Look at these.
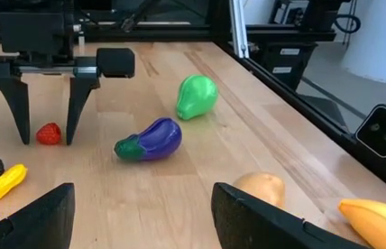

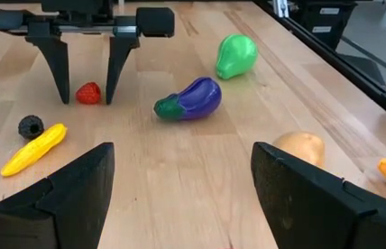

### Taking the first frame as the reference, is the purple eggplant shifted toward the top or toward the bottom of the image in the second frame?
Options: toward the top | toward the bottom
toward the top

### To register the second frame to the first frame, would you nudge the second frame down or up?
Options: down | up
down

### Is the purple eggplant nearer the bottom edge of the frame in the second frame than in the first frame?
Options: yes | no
no

